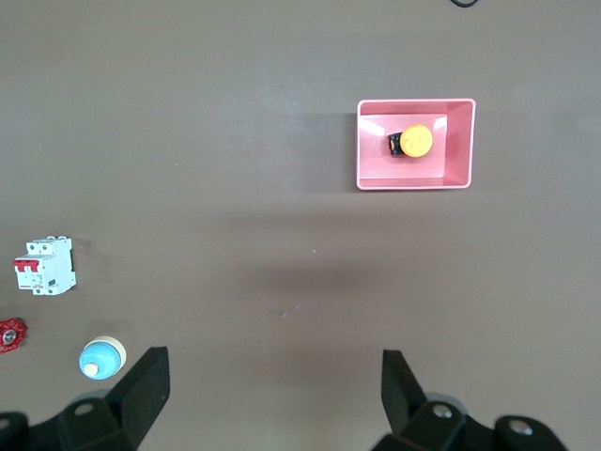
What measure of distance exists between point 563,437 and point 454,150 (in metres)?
0.516

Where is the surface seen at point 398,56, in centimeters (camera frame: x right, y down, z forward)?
(13.1, -23.3, 49.6)

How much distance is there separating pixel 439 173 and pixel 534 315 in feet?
0.898

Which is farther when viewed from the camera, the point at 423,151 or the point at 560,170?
the point at 560,170

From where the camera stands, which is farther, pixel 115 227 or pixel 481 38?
pixel 115 227

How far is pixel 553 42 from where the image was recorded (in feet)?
1.609

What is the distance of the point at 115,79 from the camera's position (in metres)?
0.503

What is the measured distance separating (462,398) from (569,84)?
49.9 centimetres

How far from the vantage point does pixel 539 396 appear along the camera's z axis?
23.02 inches

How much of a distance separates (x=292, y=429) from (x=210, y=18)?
2.095 feet

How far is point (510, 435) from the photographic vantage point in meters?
0.093

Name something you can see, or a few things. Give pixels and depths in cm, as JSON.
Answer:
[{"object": "pink bin", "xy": [368, 142], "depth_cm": 51.4}]

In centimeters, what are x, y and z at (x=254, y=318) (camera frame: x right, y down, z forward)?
(-7.6, 14.1, 56.5)

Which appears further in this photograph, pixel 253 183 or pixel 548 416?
pixel 548 416

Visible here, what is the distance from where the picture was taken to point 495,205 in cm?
53.1

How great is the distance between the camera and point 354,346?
572 millimetres

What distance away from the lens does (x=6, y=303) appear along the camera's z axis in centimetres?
56.3

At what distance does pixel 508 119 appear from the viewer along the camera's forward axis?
1.671 ft
